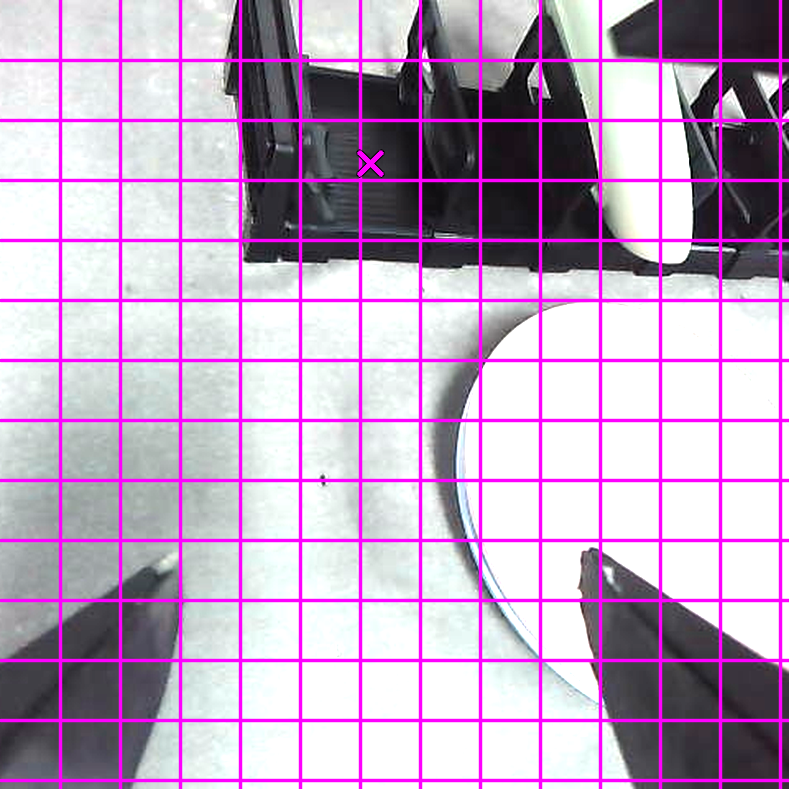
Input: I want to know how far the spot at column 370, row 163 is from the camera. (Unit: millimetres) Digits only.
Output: 401
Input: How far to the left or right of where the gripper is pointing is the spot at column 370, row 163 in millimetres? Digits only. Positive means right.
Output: -7
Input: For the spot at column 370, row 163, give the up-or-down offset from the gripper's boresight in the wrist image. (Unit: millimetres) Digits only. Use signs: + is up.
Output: 47
